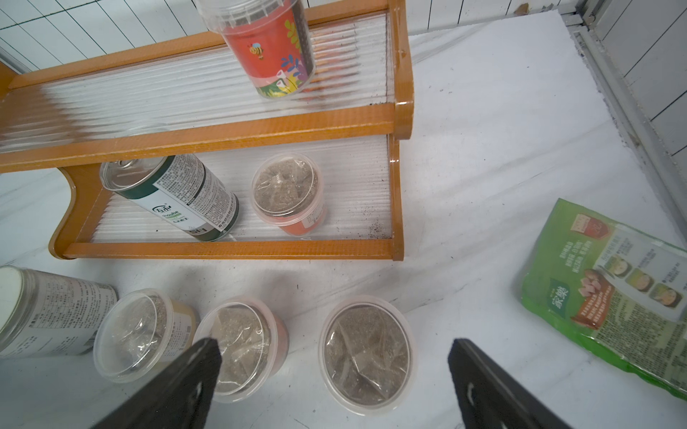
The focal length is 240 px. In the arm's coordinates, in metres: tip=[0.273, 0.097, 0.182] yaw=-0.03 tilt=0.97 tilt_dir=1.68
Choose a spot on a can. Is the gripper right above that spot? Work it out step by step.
Can: at (53, 309)
Where the gripper would land: (363, 352)
Gap right in the image: about -0.329 m
Gap up in the image: about 0.035 m
Image right, in the arm's axes = (cos(yaw), sin(yaw)) = (cos(-0.03), sin(-0.03)) = (1.000, -0.030)
Image up, in the arm's axes = (-sin(yaw), cos(yaw)) = (0.030, 1.000)
Move = gap right * image right + gap up * image up = -0.329 * (1.000, -0.030) + 0.035 * (0.030, 1.000) = (-0.328, 0.045) m
New position = tip + move = (0.273, 0.097) + (-0.328, 0.045) = (-0.055, 0.142) m
Distance to move = sqrt((-0.328)^2 + 0.045^2) = 0.331 m
Lined up (within 0.02 m)? 0.331 >= 0.02, so no
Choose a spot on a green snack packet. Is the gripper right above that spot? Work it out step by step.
Green snack packet: at (604, 285)
Where the gripper would land: (363, 352)
Gap right in the image: about 0.211 m
Gap up in the image: about 0.050 m
Image right, in the arm's axes = (cos(yaw), sin(yaw)) = (cos(-0.03), sin(-0.03)) = (1.000, -0.030)
Image up, in the arm's axes = (-sin(yaw), cos(yaw)) = (0.030, 1.000)
Move = gap right * image right + gap up * image up = 0.211 * (1.000, -0.030) + 0.050 * (0.030, 1.000) = (0.212, 0.044) m
New position = tip + move = (0.273, 0.097) + (0.212, 0.044) = (0.485, 0.141) m
Distance to move = sqrt(0.212^2 + 0.044^2) = 0.217 m
Lined up (within 0.02 m)? 0.217 >= 0.02, so no
